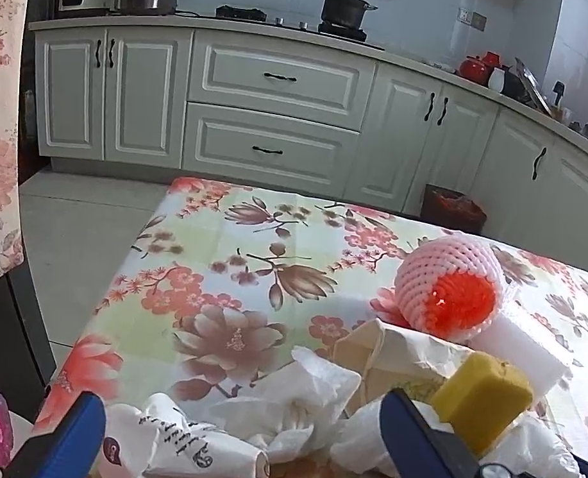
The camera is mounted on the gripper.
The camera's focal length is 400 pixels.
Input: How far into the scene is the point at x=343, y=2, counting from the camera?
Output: 1.56 m
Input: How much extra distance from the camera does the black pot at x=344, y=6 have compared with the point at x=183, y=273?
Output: 1.25 m
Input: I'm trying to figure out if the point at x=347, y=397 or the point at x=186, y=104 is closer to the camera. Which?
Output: the point at x=347, y=397
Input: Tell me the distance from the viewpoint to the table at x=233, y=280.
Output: 0.32 m
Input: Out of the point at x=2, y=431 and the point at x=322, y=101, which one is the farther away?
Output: the point at x=322, y=101
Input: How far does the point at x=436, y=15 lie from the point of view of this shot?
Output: 1.81 m
